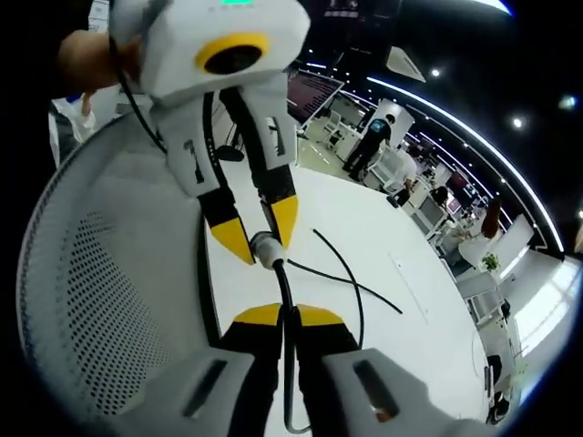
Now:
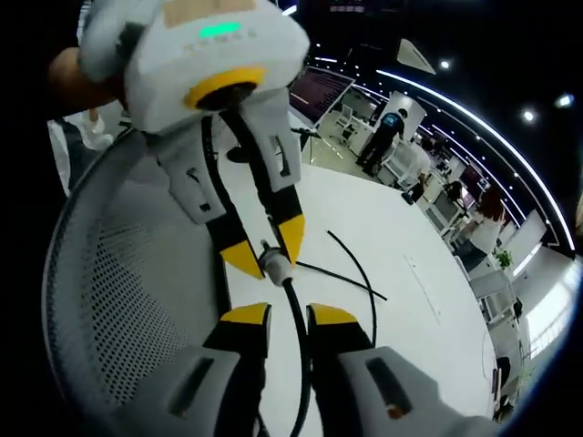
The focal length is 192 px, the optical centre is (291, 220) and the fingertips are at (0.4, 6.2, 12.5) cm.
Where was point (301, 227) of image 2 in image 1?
[294, 209]
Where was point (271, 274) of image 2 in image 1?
[261, 257]
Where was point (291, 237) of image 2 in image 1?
[283, 218]
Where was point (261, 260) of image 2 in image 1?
[252, 243]
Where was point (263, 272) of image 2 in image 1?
[254, 256]
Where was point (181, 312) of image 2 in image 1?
[164, 310]
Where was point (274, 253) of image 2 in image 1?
[266, 236]
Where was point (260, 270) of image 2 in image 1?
[250, 254]
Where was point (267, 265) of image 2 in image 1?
[258, 247]
